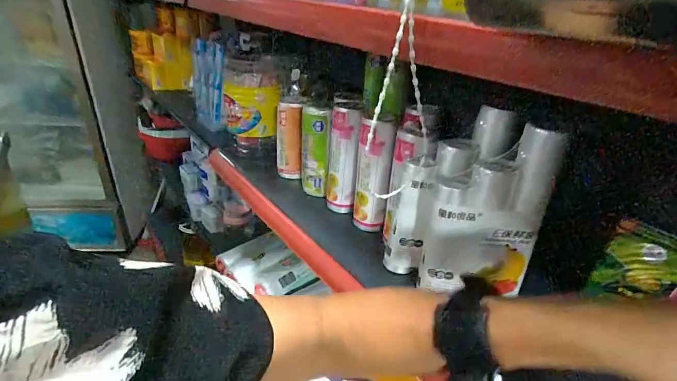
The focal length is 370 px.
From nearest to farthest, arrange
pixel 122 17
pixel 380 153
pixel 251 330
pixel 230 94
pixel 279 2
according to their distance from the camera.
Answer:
pixel 251 330 → pixel 279 2 → pixel 380 153 → pixel 230 94 → pixel 122 17

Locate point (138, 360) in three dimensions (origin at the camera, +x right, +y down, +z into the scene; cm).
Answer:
(-8.6, 7.3, 15.8)

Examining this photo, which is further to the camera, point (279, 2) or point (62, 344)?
point (279, 2)

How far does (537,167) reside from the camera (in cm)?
41.7

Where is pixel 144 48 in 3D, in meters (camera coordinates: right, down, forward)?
(-0.827, -0.607, 1.567)

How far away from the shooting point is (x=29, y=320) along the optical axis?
0.427ft

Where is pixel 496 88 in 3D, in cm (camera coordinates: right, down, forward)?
(19.2, -12.4, 44.7)

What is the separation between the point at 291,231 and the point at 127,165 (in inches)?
57.21

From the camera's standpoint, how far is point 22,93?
1.48m

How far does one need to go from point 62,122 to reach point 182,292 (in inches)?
67.56

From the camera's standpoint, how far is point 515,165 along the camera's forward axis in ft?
1.39

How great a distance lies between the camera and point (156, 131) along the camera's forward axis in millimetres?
1676

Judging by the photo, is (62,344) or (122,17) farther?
(122,17)

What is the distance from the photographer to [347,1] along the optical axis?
16.11 inches

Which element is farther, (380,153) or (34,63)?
(34,63)

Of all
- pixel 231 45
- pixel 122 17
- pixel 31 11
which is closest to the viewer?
pixel 231 45

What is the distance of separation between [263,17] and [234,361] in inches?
19.96

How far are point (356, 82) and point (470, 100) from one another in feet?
1.40

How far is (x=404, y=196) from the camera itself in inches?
20.25

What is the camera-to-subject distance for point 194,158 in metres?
1.44

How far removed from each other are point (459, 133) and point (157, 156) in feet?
5.12

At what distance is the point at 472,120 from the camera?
0.50 metres

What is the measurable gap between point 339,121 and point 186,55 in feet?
3.14
